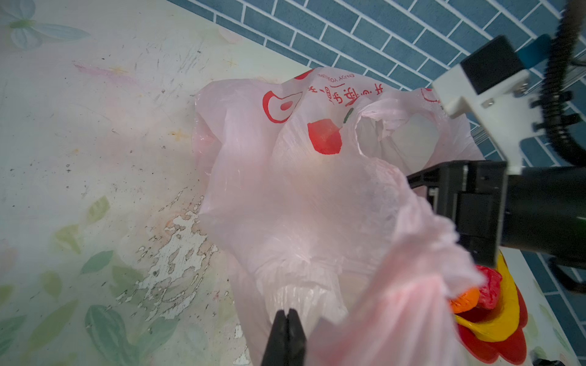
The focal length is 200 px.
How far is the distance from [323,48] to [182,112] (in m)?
0.422

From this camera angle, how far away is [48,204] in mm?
208

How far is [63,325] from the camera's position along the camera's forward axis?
174mm

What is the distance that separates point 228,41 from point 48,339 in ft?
1.747

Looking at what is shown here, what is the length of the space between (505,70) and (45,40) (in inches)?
20.44

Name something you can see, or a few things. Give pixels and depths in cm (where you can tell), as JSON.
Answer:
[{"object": "orange fruit", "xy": [464, 302], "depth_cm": 29.0}, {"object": "pale-pink plastic bag", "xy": [301, 206]}]

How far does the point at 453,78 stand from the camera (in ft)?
0.450

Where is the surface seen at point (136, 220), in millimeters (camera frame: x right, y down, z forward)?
(-169, 25, 231)

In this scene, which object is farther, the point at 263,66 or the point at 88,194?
the point at 263,66

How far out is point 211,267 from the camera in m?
0.238

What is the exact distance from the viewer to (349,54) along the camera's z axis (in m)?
0.557

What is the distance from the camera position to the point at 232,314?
0.738 ft

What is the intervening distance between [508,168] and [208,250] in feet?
0.873

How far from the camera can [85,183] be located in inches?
9.01

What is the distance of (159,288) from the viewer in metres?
0.211

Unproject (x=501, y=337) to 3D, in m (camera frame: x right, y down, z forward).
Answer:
(0.313, 0.191, 0.296)

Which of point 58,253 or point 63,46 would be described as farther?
point 63,46

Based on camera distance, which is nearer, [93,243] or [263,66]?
[93,243]
